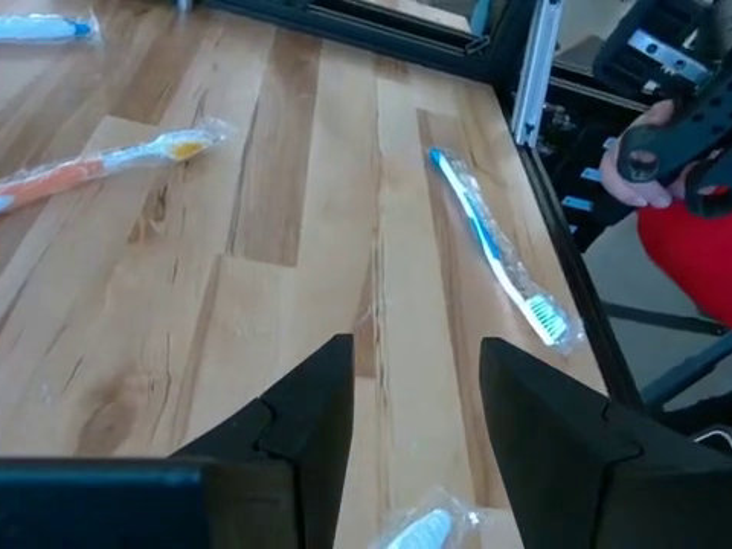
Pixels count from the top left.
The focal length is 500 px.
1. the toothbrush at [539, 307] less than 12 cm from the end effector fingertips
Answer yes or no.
No
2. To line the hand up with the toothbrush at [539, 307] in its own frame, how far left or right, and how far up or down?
Right 8.7 cm, down 5.8 cm
